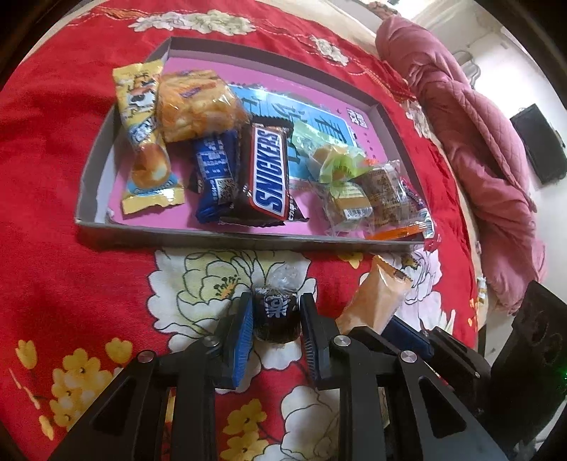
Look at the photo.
the spot at pixel (211, 354) distance from viewpoint	7.0 centimetres
the spot at pixel (265, 287) z-depth	11.7 centimetres
the spot at pixel (326, 189) z-depth	15.5 centimetres
camera-nearest of the spot at pixel (424, 268) and the spot at pixel (308, 412)	the spot at pixel (308, 412)
Euclidean distance the spot at pixel (424, 268) to the spot at pixel (235, 282)	20.9 centimetres
